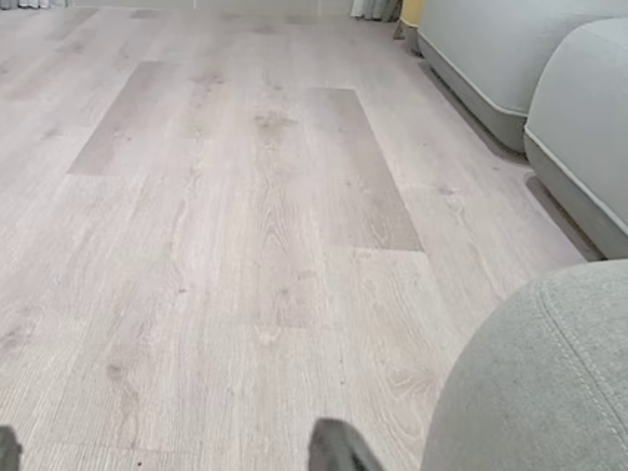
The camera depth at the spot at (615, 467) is 38.5 cm.
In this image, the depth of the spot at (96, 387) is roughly 93.6 cm.
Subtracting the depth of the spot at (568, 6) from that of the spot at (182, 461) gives -106.2 cm.
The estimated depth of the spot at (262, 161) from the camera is 186.9 cm.
